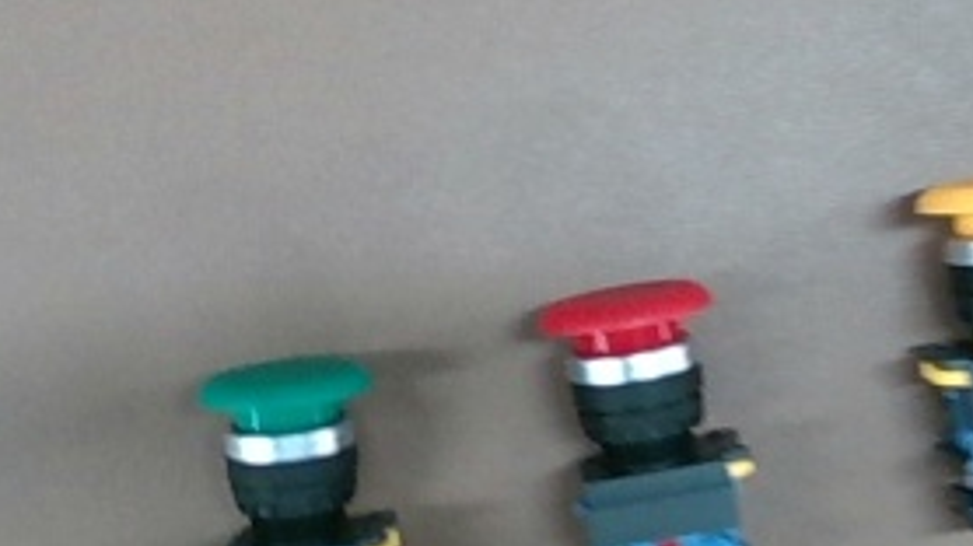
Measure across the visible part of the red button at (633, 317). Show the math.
Real size ≈ 3.7 cm
Opposite edges: (545, 335), (713, 302)
Size in pixels = sqrt((713 - 545)^2 + (335 - 302)^2) = 171 px
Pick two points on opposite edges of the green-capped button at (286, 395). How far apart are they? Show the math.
Real size ≈ 3.5 cm
Opposite edges: (201, 395), (358, 395)
Size in pixels = 358 - 201 = 157 px
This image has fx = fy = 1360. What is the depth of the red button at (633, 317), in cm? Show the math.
Distance from the camera = focal length * real size / size in pixels = 1360 * 3.7 / 171 = 29.4 cm
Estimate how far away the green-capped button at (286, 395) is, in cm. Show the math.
Distance from the camera = focal length * real size / size in pixels = 1360 * 3.5 / 157 = 30.3 cm
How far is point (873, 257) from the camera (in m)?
0.31
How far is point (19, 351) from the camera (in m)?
0.32
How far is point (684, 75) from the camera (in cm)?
31.6
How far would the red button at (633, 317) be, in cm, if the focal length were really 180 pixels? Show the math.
Distance from the camera = focal length * real size / size in pixels = 180 * 3.7 / 171 = 3.9 cm
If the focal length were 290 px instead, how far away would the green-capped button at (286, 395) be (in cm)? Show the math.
Distance from the camera = focal length * real size / size in pixels = 290 * 3.5 / 157 = 6.5 cm
